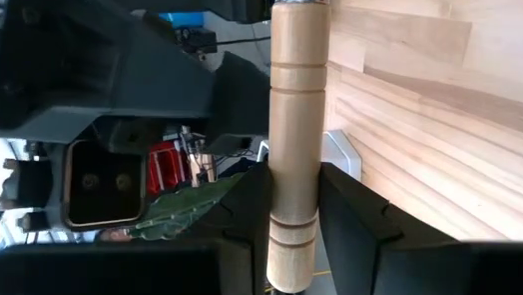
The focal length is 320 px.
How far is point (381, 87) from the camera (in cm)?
46.4
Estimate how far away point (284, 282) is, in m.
0.11
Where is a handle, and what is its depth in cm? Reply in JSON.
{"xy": [300, 20], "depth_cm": 8.5}
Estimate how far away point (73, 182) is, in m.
0.16
